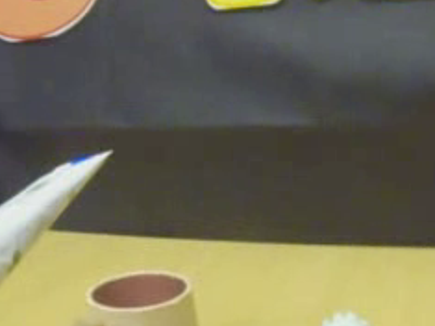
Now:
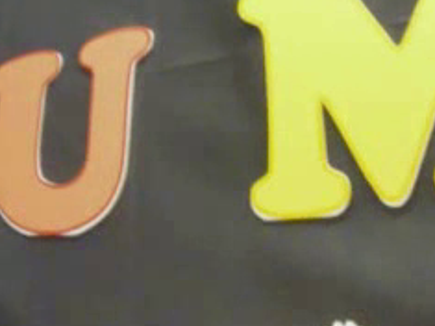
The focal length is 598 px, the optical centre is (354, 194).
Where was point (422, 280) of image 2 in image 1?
[339, 52]
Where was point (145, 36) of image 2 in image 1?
out of view
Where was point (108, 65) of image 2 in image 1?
out of view
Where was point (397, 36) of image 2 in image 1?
out of view
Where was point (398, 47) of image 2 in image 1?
out of view
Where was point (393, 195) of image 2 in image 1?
out of view
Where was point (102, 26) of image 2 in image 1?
out of view
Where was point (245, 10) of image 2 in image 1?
out of view
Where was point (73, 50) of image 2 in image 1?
out of view
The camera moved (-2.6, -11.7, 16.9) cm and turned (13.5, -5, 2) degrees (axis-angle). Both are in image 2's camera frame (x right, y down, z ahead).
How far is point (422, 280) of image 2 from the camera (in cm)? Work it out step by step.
In image 1: (339, 52)
Lens distortion: too large to triangulate
Depth by eye ≈ 57.2 cm
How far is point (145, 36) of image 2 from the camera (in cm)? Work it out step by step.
In image 1: out of view, so can't triangulate
Depth by eye ≈ 71.9 cm
